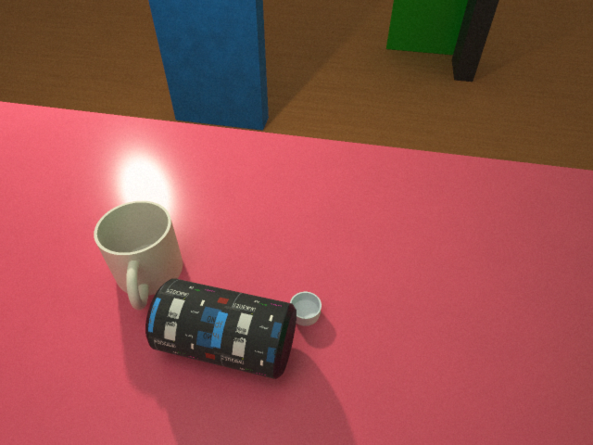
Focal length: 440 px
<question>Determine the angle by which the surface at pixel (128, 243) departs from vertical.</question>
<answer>1 degree.</answer>
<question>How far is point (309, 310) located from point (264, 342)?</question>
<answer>95 mm.</answer>
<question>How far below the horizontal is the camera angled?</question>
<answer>46 degrees.</answer>
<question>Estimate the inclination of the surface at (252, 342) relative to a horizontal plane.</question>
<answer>40 degrees.</answer>
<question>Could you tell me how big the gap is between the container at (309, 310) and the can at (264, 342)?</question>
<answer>8 mm.</answer>
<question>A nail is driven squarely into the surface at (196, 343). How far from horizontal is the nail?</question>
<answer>29 degrees.</answer>
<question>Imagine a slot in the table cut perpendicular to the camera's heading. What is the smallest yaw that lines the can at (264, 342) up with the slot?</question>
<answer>14 degrees.</answer>
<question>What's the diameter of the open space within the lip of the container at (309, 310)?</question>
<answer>29 mm.</answer>
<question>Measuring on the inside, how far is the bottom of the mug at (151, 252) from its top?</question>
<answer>65 mm.</answer>
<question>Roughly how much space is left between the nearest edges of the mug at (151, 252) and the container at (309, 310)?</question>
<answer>128 mm.</answer>
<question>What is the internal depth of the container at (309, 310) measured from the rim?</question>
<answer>12 mm.</answer>
